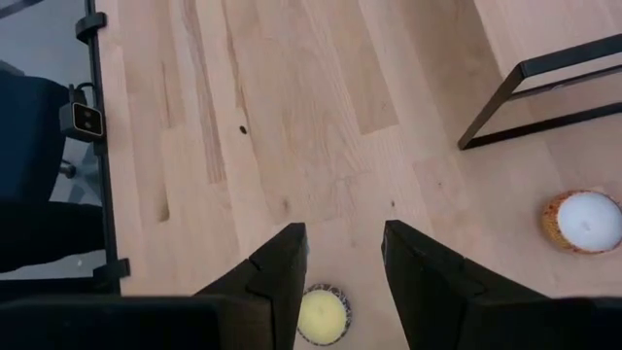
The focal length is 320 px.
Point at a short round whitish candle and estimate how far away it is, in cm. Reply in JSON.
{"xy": [581, 217], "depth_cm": 29.3}
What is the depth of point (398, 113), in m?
0.388
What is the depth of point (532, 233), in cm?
33.2
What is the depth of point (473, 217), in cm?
34.8
